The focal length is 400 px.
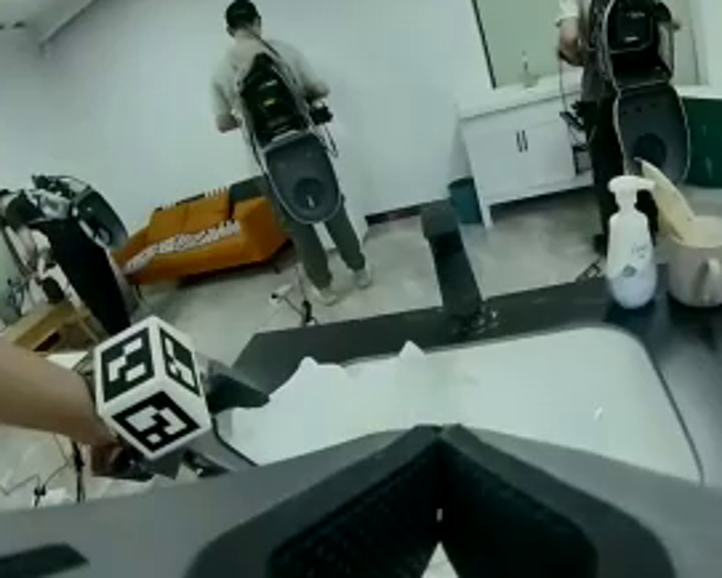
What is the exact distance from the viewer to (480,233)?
251.5 centimetres

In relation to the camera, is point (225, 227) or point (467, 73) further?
point (225, 227)

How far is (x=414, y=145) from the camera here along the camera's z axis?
9.501ft

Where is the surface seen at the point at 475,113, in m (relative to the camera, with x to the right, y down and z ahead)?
(0.689, -1.081, 2.254)

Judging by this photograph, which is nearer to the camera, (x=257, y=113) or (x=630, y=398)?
(x=630, y=398)

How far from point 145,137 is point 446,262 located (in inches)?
158.15

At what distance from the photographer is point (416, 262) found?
252.7 cm

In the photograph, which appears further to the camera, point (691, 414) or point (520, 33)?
point (520, 33)

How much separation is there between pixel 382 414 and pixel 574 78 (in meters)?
2.295

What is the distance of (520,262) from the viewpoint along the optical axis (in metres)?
2.076

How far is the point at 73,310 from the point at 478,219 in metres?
3.416

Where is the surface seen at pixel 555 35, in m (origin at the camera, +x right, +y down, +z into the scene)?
(1.308, -1.743, 2.230)

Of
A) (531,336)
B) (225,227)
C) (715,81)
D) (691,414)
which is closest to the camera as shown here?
(691,414)

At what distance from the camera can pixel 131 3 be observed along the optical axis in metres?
2.899

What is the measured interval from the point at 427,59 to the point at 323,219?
142.1 centimetres

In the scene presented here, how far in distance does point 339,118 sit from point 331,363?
273.0 cm

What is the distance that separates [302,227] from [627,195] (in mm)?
2128

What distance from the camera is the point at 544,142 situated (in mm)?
2203

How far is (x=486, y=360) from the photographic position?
0.506 meters

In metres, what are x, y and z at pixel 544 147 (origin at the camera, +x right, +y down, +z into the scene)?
(1.129, -0.868, 2.219)

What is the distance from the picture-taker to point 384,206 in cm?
322.6

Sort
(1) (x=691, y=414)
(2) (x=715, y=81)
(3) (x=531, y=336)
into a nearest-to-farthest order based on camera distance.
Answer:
(1) (x=691, y=414) < (3) (x=531, y=336) < (2) (x=715, y=81)

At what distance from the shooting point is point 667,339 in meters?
0.391
